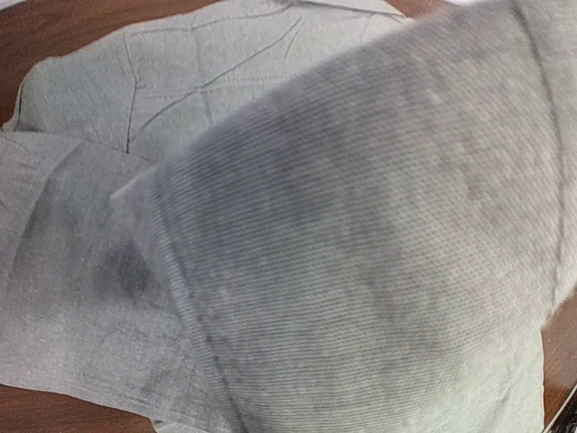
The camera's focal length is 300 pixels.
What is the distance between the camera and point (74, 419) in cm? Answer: 13.7cm
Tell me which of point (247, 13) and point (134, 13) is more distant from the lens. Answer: point (247, 13)
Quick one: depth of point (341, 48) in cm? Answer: 24.5cm
